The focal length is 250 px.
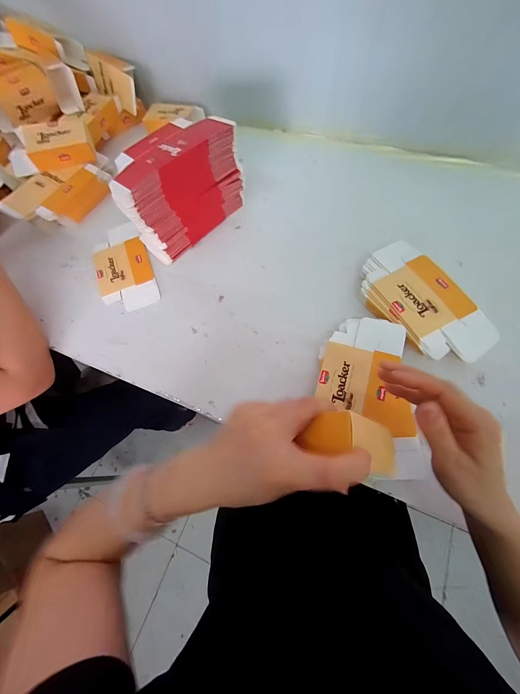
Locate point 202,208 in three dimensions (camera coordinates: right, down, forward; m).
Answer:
(-0.114, -0.273, 0.498)

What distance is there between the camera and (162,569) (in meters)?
0.92

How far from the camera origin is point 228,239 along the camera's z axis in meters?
0.53

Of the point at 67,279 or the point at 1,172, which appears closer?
the point at 67,279

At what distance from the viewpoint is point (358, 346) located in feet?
1.29

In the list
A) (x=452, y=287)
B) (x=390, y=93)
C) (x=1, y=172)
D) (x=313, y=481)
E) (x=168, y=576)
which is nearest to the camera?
(x=313, y=481)

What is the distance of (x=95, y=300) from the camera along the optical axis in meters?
0.50

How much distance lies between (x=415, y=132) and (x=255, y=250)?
423 millimetres

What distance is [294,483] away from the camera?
0.17m

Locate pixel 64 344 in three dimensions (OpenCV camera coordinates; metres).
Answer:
(-0.362, -0.004, 0.468)

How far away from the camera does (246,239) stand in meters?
0.52

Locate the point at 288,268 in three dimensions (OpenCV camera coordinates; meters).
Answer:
(0.055, -0.152, 0.487)

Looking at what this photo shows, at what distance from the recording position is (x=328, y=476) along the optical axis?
0.518 ft

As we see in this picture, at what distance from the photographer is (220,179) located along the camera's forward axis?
47.1cm

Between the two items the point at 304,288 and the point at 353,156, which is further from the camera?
the point at 353,156

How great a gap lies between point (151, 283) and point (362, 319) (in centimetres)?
40.1

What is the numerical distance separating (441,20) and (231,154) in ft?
1.31

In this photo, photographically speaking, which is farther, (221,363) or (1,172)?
(1,172)

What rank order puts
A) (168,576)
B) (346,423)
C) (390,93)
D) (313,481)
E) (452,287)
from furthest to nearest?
(168,576) > (390,93) > (452,287) > (346,423) > (313,481)

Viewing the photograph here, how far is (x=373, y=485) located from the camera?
35.1 cm

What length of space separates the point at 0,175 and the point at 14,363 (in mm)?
490

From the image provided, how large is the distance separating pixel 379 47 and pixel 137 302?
64.9 cm

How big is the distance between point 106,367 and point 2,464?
34.1 centimetres
